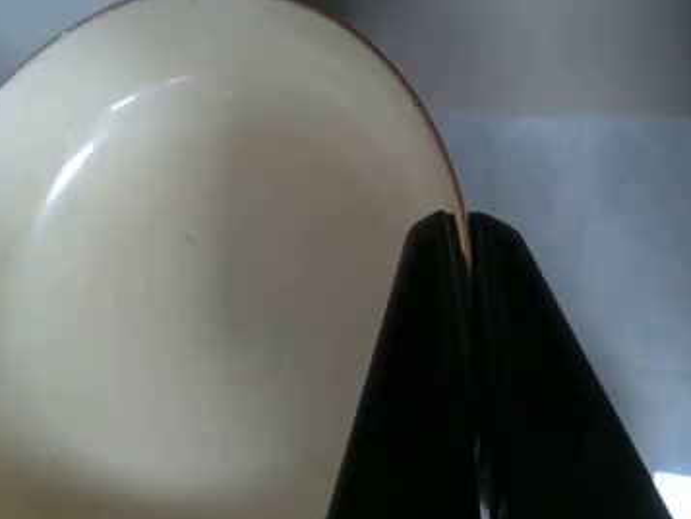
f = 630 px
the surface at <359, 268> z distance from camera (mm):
150
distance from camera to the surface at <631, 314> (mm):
630
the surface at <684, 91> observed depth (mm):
498
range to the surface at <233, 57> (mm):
157
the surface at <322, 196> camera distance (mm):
154
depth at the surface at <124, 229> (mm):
172
